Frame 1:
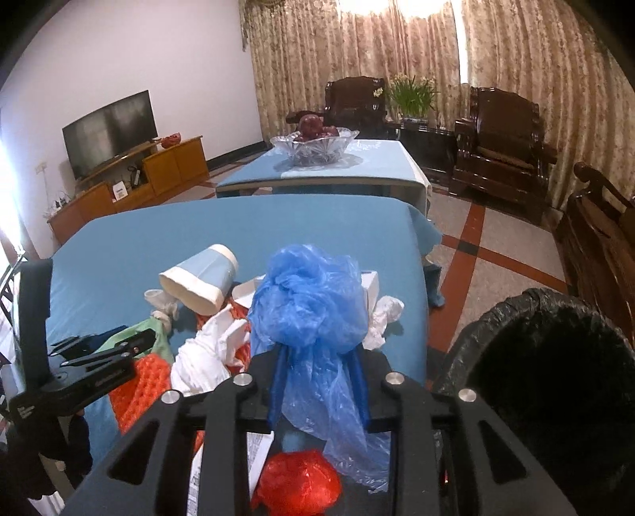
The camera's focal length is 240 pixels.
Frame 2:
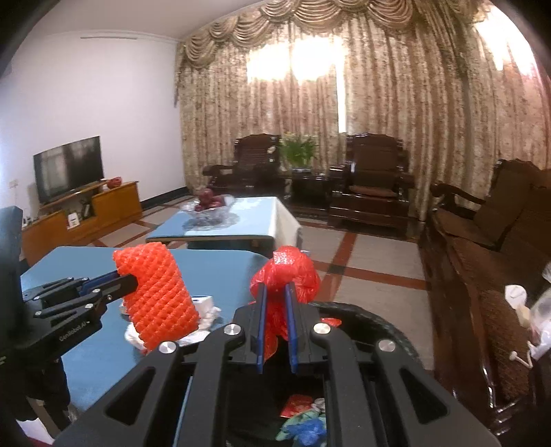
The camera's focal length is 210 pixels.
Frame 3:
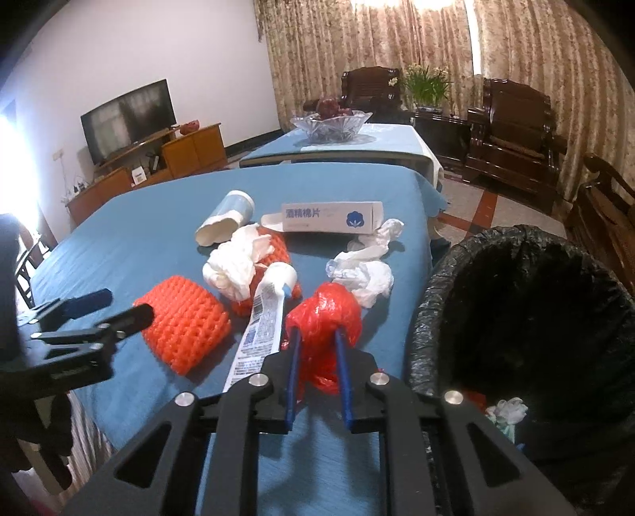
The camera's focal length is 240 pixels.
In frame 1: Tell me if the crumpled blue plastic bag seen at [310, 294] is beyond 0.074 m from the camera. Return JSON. {"result": true}
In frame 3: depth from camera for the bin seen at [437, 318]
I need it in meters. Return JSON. {"result_m": 0.15}
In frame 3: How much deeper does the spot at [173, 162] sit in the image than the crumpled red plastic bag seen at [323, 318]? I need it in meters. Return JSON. {"result_m": 2.11}
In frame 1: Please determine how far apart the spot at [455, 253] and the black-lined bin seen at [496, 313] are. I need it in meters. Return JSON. {"result_m": 1.05}
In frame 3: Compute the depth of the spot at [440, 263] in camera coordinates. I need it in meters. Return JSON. {"result_m": 0.19}
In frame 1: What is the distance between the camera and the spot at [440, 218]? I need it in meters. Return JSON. {"result_m": 1.33}
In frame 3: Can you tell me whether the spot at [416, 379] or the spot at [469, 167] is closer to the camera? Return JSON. {"result": "spot at [416, 379]"}
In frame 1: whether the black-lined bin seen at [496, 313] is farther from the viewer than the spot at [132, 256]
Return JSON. {"result": false}
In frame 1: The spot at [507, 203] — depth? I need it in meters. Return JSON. {"result_m": 1.44}
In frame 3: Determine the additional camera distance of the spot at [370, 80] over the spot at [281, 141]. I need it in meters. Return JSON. {"result_m": 1.21}
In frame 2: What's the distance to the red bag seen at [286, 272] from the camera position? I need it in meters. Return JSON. {"result_m": 0.13}
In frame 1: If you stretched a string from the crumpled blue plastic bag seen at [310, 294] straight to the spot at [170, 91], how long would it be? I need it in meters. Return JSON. {"result_m": 3.53}
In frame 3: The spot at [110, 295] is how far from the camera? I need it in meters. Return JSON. {"result_m": 0.18}
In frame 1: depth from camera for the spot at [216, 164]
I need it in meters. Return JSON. {"result_m": 3.09}
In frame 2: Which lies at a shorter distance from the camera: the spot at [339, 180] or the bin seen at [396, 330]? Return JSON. {"result": "bin seen at [396, 330]"}
